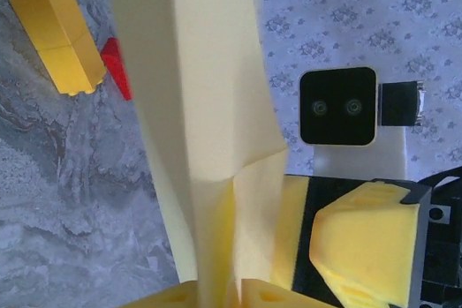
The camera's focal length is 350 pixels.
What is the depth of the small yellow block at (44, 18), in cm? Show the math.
Physical span ≈ 4.3 cm
Endpoints: (24, 28), (77, 4)
Span in pixels = √((77 − 24)² + (28 − 4)²) = 58 px
Distance = focal length × physical span / span in pixels = 350 × 4.3 / 58 = 25.9 cm
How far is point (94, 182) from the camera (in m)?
0.334
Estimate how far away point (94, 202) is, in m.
0.332
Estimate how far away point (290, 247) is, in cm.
15.8
